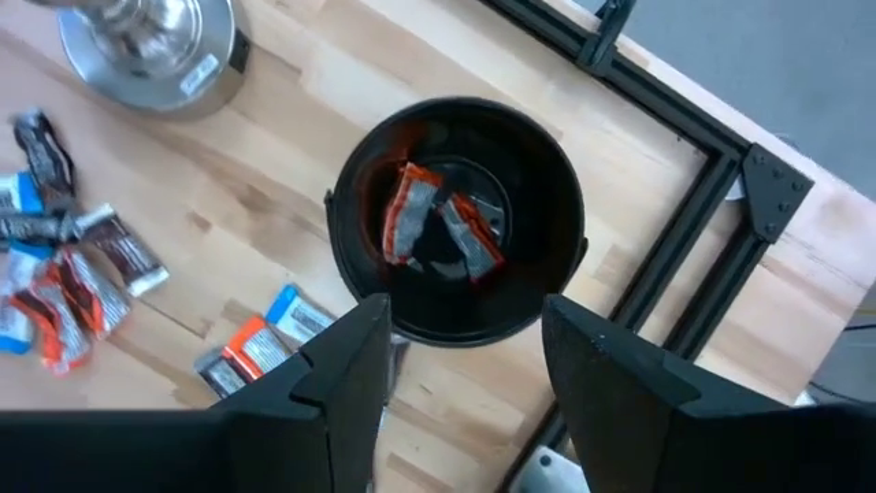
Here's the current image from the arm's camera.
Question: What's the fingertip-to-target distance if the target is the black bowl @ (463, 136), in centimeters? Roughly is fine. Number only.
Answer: 24

